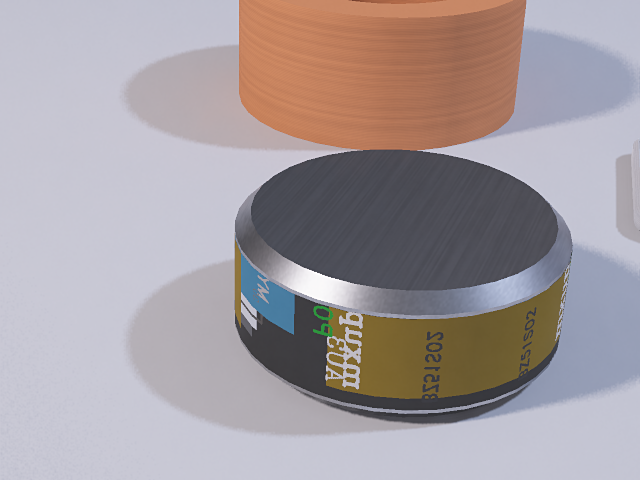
The surface at [567, 209] — depth?
39.3 cm
Which is further into the scene, the surface at [453, 19] or the can near [400, 281]?
the surface at [453, 19]
How far off is the surface at [492, 237] from whoever took this picture?
30.0 cm
Between the surface at [284, 21] and the surface at [561, 289], what's closest to the camera?
the surface at [561, 289]
Kindly provide the distance between the surface at [492, 237] and the can near [400, 281].
3.3 cm
Say the depth of the surface at [455, 461].
27.9 cm
